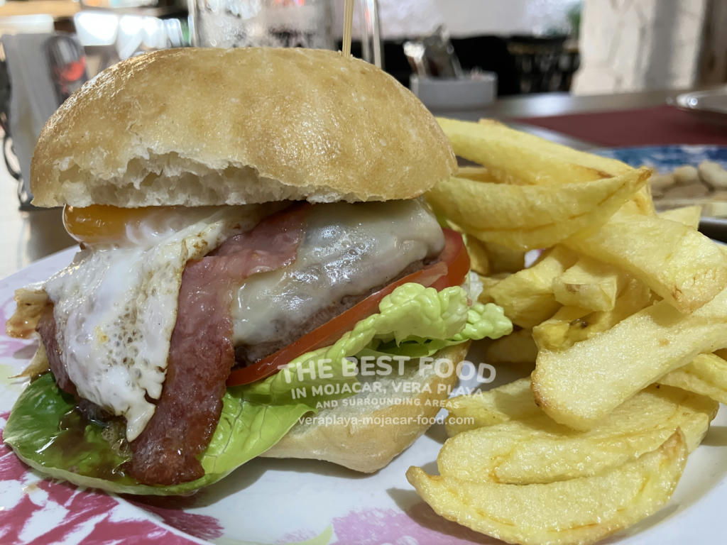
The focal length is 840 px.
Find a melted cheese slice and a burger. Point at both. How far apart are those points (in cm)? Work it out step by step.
Melted cheese slice: pixel (335, 265), depth ≈ 22.8 cm
Burger: pixel (240, 273), depth ≈ 21.9 cm
Gap across the image ≈ 2.5 cm
Depth gap = 22.8 − 21.9 = 0.9 cm
Straight-line distance = √(gap across the image² + depth gap²) = √(2.5² + 0.9²) = 2.7 cm
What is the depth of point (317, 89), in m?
0.224
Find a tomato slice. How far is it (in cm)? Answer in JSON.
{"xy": [366, 307], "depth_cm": 22.7}
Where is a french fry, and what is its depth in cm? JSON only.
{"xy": [570, 448], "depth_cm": 20.2}
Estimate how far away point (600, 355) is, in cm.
20.9
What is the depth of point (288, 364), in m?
0.219
